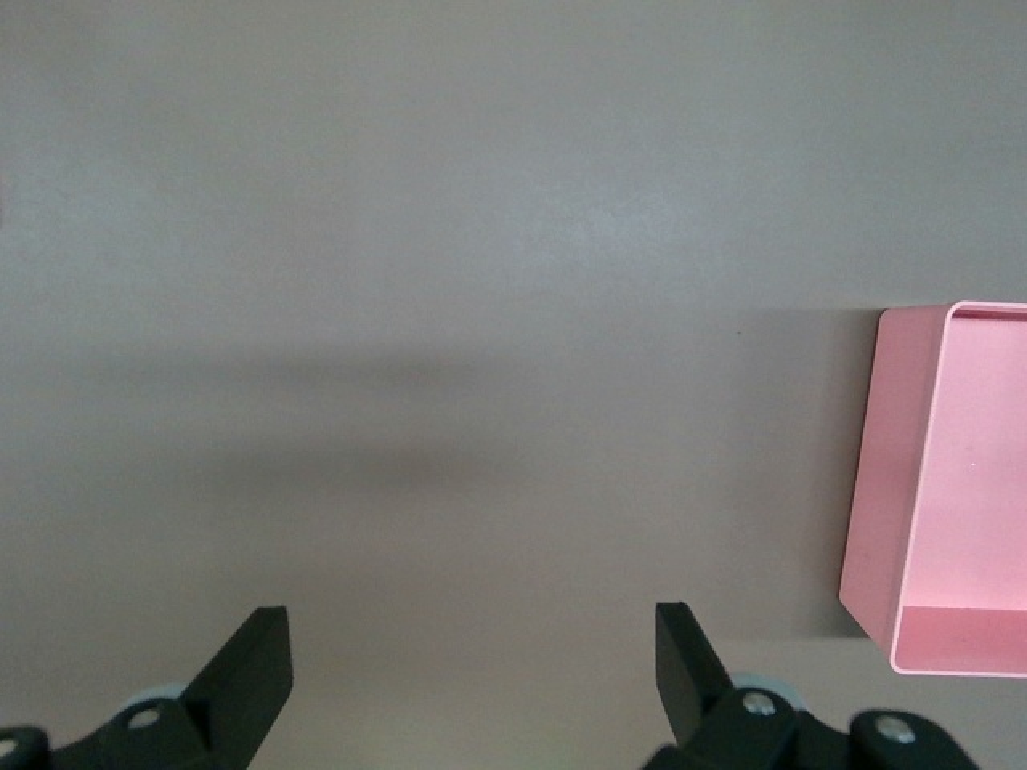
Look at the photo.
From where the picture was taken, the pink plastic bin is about 617 mm away.
